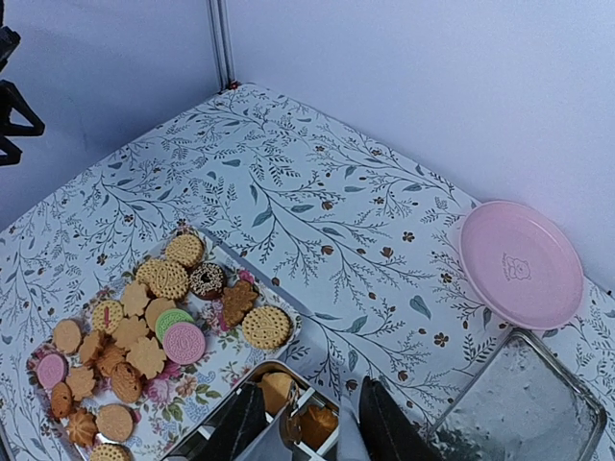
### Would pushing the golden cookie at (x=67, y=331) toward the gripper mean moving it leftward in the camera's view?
No

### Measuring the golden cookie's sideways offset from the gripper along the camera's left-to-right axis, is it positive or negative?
Negative

